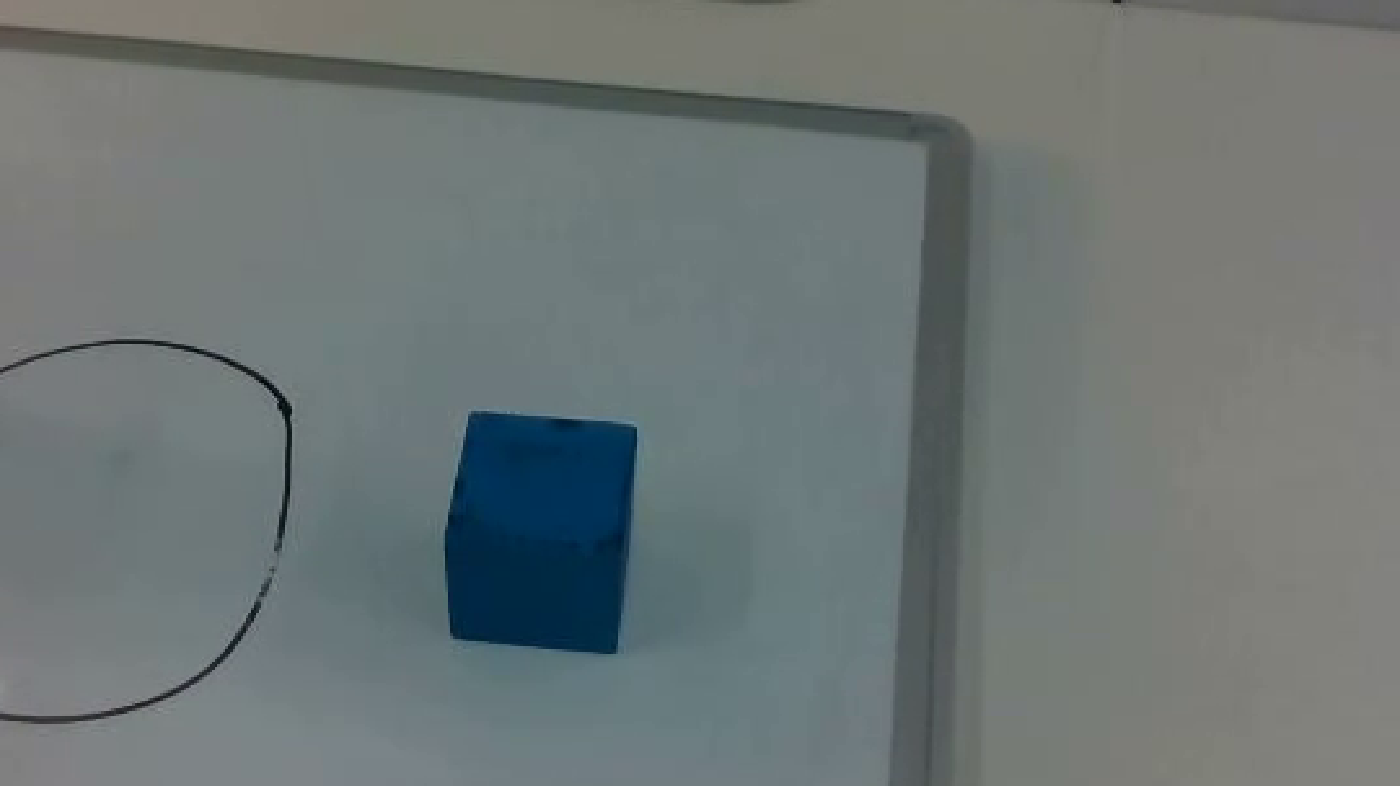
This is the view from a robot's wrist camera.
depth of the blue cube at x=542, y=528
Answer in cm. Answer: 43.4 cm
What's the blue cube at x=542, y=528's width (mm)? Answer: 50 mm
